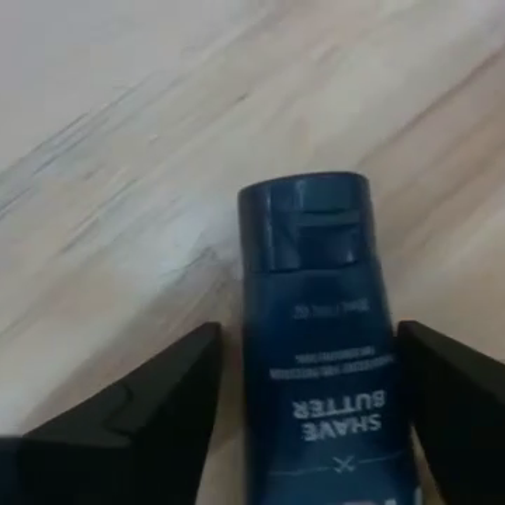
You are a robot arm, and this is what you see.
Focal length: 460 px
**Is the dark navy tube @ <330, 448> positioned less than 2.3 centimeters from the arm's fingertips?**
no

